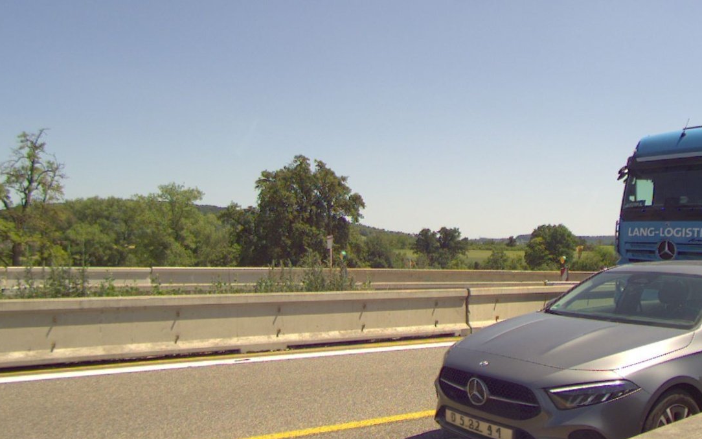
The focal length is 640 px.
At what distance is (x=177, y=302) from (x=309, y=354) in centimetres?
191

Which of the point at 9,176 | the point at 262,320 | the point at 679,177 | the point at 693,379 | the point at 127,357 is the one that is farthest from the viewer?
the point at 9,176

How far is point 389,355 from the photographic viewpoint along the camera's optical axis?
859cm

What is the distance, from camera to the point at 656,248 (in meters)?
11.3

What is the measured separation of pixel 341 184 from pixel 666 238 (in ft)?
166

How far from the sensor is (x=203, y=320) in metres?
8.79

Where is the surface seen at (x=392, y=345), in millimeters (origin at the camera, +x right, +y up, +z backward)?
(608, -1799, -9373)

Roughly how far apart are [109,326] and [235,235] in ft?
179

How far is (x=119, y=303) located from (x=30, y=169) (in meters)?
38.5

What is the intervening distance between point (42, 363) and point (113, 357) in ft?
2.62

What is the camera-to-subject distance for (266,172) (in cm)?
6472

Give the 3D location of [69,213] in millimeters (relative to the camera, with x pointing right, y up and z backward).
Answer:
(-18742, 379, -43266)

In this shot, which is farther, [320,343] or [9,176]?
[9,176]

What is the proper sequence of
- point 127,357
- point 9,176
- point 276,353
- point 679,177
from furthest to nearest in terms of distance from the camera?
point 9,176
point 679,177
point 276,353
point 127,357

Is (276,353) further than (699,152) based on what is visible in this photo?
No

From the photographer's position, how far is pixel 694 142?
1102 cm

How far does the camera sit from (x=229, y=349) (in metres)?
8.88

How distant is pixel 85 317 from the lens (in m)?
7.98

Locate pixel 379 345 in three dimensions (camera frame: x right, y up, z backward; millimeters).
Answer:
(424, -1795, -9396)

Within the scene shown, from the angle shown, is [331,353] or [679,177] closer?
[331,353]

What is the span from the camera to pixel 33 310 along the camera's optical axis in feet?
25.2

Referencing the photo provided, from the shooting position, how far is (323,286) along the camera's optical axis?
9775mm

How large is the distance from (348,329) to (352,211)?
162 ft
